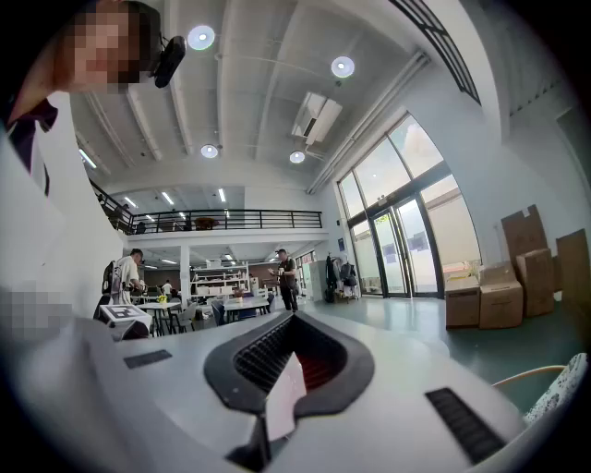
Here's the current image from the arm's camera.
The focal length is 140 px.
Measured in 3D, the distance from the surface at (182,273) to the surface at (271,263) is 16.0 feet.
From the viewpoint of this photo, the surface at (403,234) is 9.7 feet away.
From the camera, the surface at (286,119) is more distant than the surface at (389,142) by 2.6 feet.
The additional distance from the camera to the surface at (271,263), beyond the surface at (182,273), is 14.6 feet.
The surface at (398,235) lies at roughly 10.1 feet from the camera.
